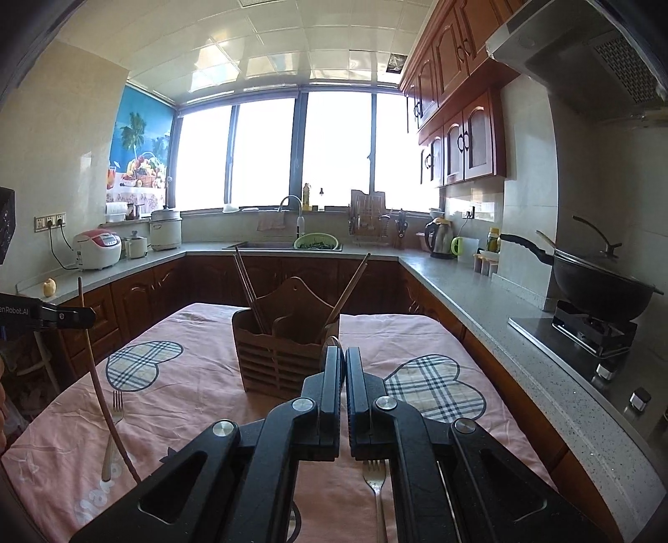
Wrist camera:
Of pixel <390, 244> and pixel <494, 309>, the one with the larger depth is pixel <390, 244>.
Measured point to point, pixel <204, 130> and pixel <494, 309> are 250 cm apart.
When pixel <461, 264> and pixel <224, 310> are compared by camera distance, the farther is pixel <461, 264>.
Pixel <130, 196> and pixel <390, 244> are 206 cm apart.
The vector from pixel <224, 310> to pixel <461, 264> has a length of 116 cm.
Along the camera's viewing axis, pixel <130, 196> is 140 cm out.
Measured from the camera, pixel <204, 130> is 178 cm away.
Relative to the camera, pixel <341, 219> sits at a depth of 187 cm.
